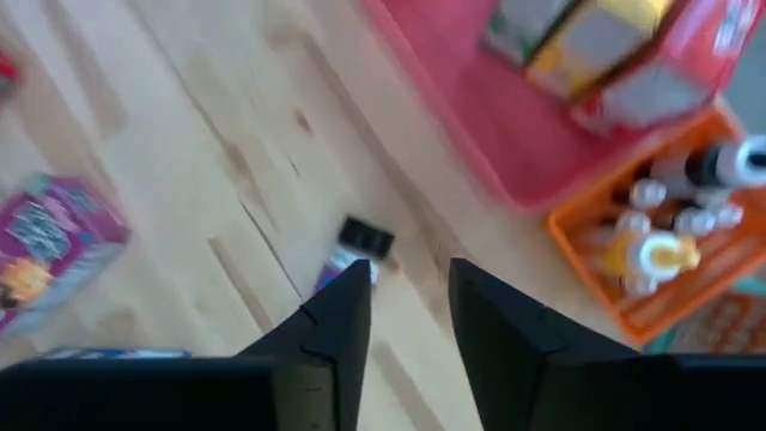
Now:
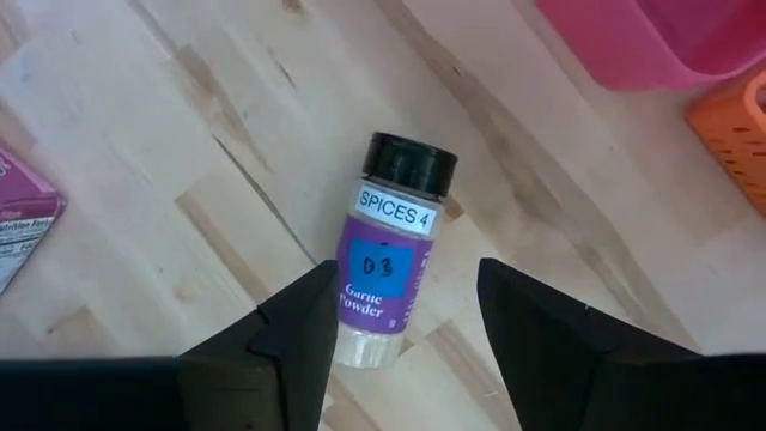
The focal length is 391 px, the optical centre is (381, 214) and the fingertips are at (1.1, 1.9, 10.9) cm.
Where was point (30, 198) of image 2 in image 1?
[111, 228]
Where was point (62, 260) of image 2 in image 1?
[121, 275]
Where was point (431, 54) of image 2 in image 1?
[388, 166]
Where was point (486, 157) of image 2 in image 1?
[417, 235]
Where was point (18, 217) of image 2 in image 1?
[102, 242]
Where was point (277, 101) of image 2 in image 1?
[287, 185]
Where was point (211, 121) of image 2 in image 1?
[241, 193]
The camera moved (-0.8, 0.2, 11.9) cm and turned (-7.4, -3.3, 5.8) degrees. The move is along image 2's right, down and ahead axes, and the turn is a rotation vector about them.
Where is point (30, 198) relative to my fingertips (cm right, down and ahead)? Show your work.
Match in image 1: (111, 228)
Lens distortion: small
Without the rotation = (111, 228) rotated by (7.4, 3.3, -5.8) degrees = (143, 203)
Parallax in x = 143 − 30 = 113 px
Pixels from centre = 143 − 381 = -238 px
Depth = (focal length × move right − pixels from centre × move ahead) / parallax = (391 × (-0.8) − (-238) × 11.9) / 113 = (-312.8 − (-2832.2)) / 113 = 2519.4 / 113 = 22.3 cm
Right of the camera ≈ -20.3 cm
Down from the camera ≈ -0.9 cm
From the fingertips = (right, down, depth) − fingertips = (-20.3, -0.9, 22.3) − (1.1, 1.9, 10.9) = (-21.4, -2.8, 11.4) cm
Between the fingers? no
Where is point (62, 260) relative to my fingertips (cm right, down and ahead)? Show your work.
Match in image 1: (121, 275)
Lens distortion: small
Without the rotation = (121, 275) rotated by (7.4, 3.3, -5.8) degrees = (160, 246)
Parallax in x = 160 − 62 = 98 px
Pixels from centre = 160 − 381 = -221 px
Depth = (focal length × move right − pixels from centre × move ahead) / parallax = (391 × (-0.8) − (-221) × 11.9) / 98 = (-312.8 − (-2629.9)) / 98 = 2317.1 / 98 = 23.6 cm
Right of the camera ≈ -19.5 cm
Down from the camera ≈ 2.8 cm
From the fingertips = (right, down, depth) − fingertips = (-19.5, 2.8, 23.6) − (1.1, 1.9, 10.9) = (-20.6, 0.9, 12.7) cm
Between the fingers? no
